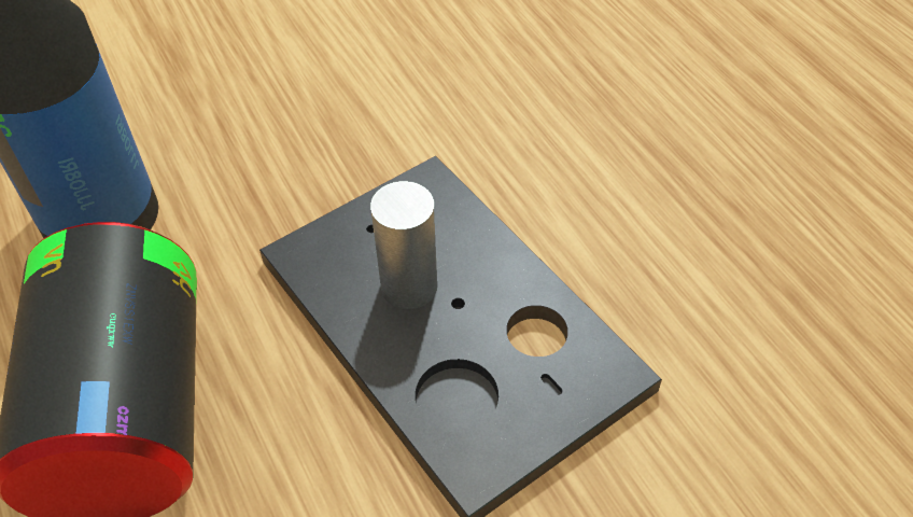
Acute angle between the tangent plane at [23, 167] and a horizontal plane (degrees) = 90 degrees
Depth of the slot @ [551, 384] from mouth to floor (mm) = 4 millimetres
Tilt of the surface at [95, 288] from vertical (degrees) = 79 degrees
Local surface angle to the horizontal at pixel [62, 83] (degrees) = 90 degrees
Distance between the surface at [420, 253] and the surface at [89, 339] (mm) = 141 millimetres
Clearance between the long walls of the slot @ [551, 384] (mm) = 5 millimetres
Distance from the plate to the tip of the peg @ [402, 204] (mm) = 60 millimetres
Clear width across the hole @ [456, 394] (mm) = 37 millimetres
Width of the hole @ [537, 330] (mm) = 29 millimetres
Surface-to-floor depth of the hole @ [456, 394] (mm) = 8 millimetres
